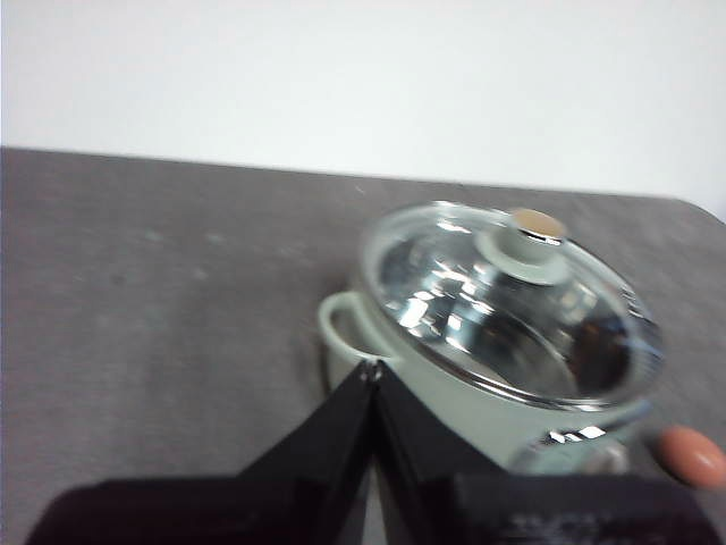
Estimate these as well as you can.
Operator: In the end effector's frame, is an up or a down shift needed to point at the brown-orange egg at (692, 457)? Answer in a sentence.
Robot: In the gripper's frame, the vertical direction toward the brown-orange egg at (692, 457) is down.
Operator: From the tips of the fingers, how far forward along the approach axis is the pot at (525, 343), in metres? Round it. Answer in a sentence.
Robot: The axial distance from the jaws to the pot at (525, 343) is 0.32m.
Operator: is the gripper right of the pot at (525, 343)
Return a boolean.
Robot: False
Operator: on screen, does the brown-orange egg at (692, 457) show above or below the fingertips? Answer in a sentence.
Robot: In the image, the brown-orange egg at (692, 457) is below the fingertips.
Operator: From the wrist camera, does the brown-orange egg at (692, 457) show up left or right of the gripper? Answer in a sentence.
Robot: Compared with the jaws, the brown-orange egg at (692, 457) is off to the right.
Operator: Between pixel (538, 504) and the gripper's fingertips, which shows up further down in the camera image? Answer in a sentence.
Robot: Pixel (538, 504) is further down in the camera image.
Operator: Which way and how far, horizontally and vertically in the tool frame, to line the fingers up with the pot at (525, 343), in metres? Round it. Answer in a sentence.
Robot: Aligning the claw with the pot at (525, 343) in the tool frame takes 0.15m right and 0.16m down.
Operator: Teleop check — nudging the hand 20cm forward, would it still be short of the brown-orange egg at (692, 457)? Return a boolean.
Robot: True
